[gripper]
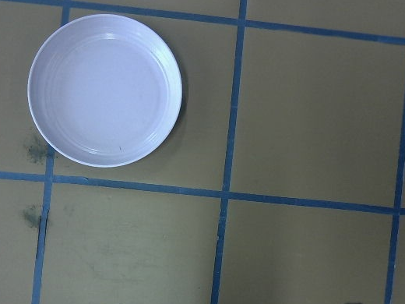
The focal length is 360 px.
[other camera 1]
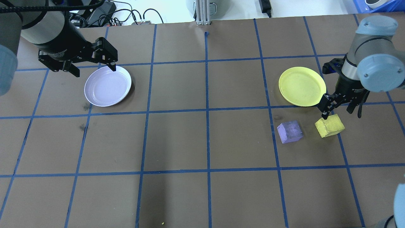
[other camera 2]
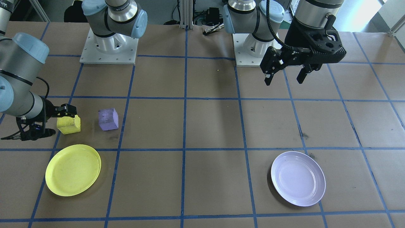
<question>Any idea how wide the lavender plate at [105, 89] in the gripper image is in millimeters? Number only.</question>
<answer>199</answer>
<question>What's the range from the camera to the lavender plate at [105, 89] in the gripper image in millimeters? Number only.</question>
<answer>484</answer>
